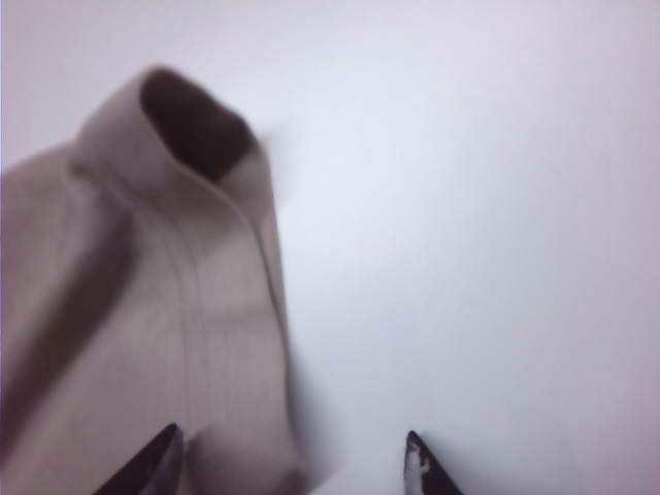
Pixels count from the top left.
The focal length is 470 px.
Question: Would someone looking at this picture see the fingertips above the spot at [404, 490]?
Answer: yes

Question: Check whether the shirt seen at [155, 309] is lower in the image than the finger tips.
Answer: no

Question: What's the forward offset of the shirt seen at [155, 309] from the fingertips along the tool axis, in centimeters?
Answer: 3.4 cm

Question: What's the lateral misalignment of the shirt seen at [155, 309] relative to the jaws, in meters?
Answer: 0.040 m to the left

